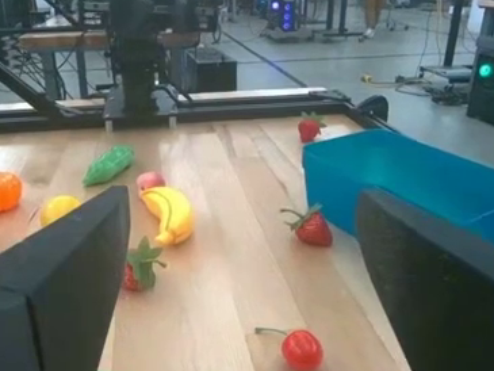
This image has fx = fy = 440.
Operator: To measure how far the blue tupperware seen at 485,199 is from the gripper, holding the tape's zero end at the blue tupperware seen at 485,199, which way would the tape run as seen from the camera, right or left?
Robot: Left.
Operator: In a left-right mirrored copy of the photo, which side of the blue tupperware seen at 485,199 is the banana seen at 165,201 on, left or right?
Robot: Right.
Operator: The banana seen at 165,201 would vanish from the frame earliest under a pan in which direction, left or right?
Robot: Right.
